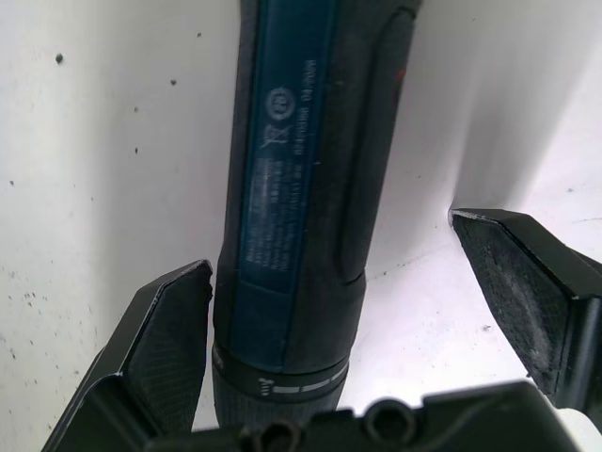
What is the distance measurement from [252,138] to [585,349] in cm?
6.9

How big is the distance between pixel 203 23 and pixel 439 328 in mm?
108

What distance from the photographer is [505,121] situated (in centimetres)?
9.2

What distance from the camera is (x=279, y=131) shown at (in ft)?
0.225

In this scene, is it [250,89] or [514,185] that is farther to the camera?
[514,185]

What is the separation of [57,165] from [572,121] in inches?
5.88

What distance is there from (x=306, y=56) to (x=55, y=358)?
160 mm

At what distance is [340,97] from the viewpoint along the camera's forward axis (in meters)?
0.067

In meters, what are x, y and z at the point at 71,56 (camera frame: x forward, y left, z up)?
(0.106, 0.068, 0.049)

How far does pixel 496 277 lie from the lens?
0.082 m

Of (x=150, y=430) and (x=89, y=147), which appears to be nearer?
(x=150, y=430)

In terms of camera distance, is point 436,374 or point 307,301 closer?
point 307,301

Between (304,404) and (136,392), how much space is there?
41 mm

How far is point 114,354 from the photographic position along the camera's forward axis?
65mm

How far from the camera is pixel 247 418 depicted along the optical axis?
0.089m

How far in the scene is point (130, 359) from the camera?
0.209ft

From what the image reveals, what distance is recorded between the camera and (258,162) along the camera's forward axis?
7.1 cm

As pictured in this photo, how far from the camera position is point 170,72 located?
0.101m

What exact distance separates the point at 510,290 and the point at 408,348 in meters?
0.046

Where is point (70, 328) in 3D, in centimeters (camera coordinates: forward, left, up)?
(14.4, 9.2, -4.2)

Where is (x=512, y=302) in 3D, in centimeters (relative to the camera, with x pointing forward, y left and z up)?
(7.8, -4.4, -1.7)
